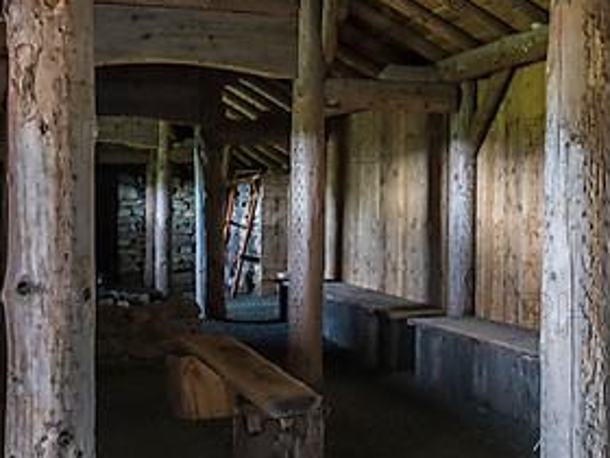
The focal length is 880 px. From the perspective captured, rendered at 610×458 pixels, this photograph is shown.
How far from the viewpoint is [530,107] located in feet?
23.2

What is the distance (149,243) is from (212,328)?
3.31 m

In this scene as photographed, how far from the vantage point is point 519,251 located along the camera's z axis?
7176 millimetres

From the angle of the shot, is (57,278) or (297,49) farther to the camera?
(297,49)

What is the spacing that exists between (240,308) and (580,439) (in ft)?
28.3

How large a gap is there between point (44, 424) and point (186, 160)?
10649mm

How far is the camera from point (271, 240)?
1401 centimetres

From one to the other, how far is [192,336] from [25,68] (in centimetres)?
391

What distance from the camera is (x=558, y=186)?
3.69 meters

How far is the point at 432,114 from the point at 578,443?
17.1ft

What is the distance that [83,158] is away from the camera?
3.03 metres

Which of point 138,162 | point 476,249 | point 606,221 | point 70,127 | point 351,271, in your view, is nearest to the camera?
point 70,127

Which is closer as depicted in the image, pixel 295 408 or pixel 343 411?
pixel 295 408

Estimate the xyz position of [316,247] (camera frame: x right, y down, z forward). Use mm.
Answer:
(86, 133, 6439)

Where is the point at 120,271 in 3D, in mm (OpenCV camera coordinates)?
(-3002, 687, 14351)

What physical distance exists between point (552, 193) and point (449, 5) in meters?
3.07

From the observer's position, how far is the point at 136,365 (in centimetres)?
789

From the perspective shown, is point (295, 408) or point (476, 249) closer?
point (295, 408)

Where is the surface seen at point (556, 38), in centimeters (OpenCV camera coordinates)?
(106, -80, 370)

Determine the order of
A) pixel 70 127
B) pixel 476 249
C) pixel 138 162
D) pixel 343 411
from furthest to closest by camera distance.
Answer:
1. pixel 138 162
2. pixel 476 249
3. pixel 343 411
4. pixel 70 127

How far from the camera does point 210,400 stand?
228 inches

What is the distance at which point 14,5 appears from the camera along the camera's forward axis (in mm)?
2962

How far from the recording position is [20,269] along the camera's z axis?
2976 mm
